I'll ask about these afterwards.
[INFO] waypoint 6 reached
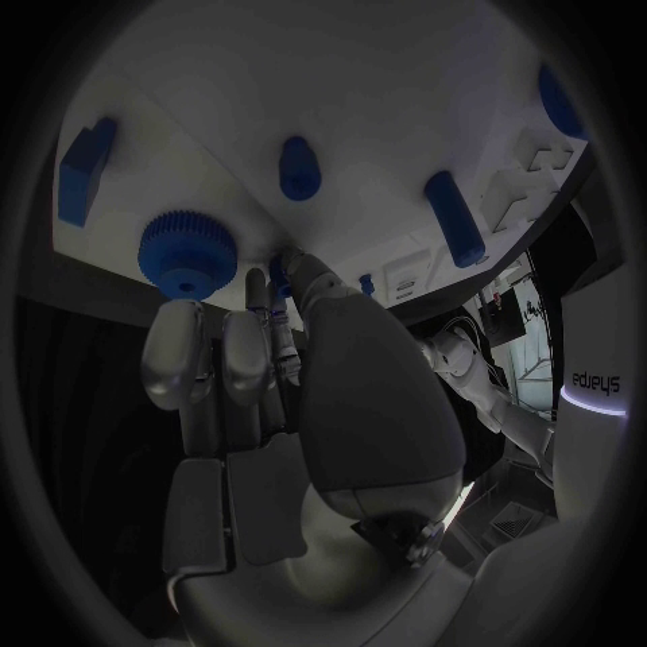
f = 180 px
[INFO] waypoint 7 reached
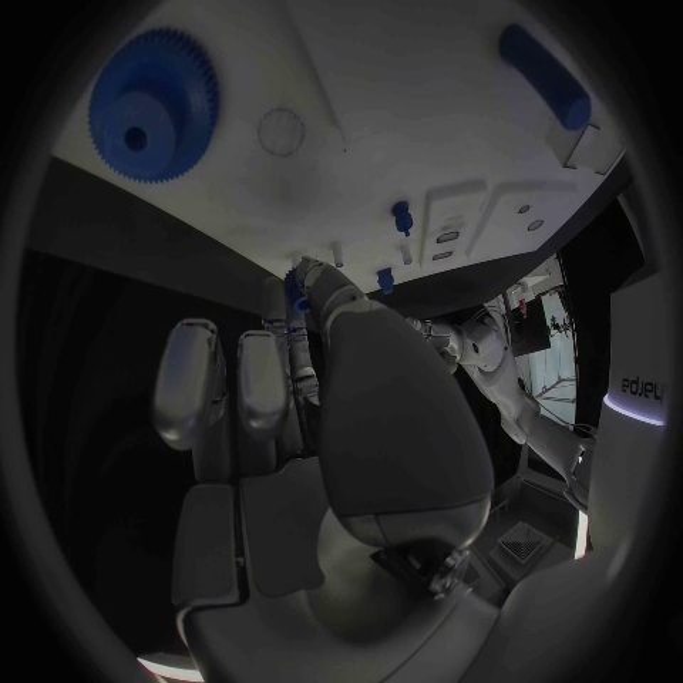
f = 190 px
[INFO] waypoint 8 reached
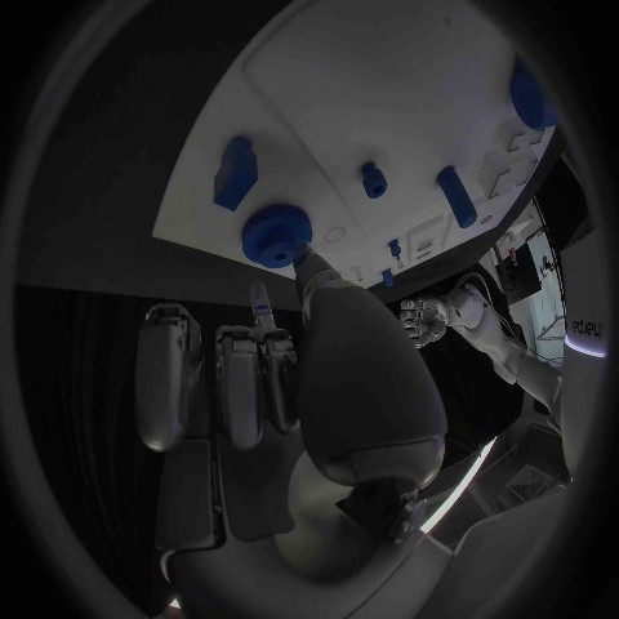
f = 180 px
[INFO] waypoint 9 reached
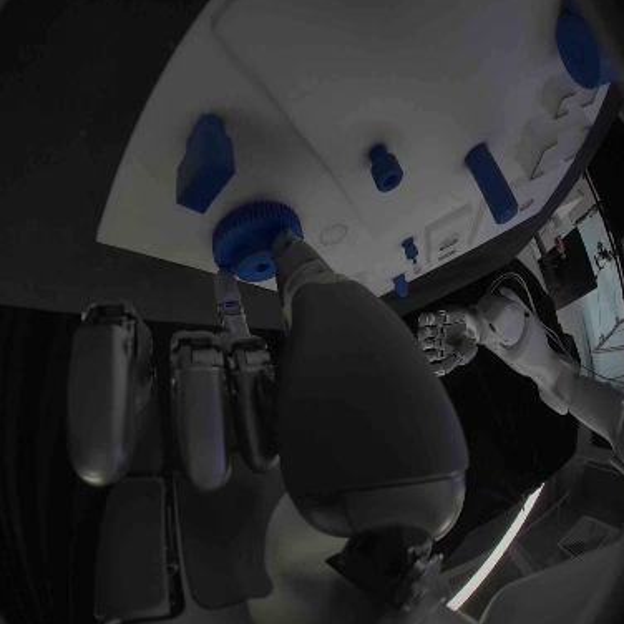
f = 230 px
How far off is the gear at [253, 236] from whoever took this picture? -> about 12.9 centimetres
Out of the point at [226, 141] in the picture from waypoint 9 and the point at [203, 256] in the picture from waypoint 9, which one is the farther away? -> the point at [203, 256] in the picture from waypoint 9
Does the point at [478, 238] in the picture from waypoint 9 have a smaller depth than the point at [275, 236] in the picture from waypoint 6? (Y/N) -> N
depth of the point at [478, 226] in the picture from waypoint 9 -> about 22.7 centimetres
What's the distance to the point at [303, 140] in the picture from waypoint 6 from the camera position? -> about 5.2 centimetres
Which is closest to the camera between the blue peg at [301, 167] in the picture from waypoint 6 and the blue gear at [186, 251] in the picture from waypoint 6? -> the blue peg
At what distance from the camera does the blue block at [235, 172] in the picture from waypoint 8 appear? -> about 6.5 centimetres
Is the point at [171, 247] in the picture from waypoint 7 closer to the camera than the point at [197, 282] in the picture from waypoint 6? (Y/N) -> N
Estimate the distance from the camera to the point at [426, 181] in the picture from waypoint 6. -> about 7.3 centimetres
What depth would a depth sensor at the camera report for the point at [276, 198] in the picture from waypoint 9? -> about 12.6 centimetres
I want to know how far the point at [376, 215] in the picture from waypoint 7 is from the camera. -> about 14.9 centimetres
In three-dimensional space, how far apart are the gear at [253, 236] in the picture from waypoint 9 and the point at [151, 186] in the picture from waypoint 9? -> about 6.2 centimetres
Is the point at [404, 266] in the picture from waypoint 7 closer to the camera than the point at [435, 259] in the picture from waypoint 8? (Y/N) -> Y
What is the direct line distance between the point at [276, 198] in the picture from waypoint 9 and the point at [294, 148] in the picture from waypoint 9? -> about 3.1 centimetres
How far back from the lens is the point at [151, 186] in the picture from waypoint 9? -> about 8.4 centimetres
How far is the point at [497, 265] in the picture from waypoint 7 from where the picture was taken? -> about 27.1 centimetres
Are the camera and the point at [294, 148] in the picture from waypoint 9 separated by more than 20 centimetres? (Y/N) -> N
